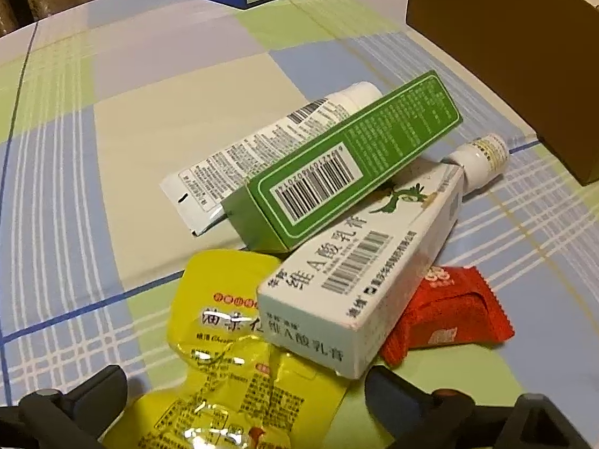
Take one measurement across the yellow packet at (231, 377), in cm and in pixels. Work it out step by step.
True size ~ 6.8 cm
Endpoints: (177, 352), (329, 424)
Size in pixels = sqrt((329 - 177)**2 + (424 - 352)**2) = 168 px
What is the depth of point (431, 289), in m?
0.156
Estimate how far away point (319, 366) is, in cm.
15.3
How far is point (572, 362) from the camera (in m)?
0.151
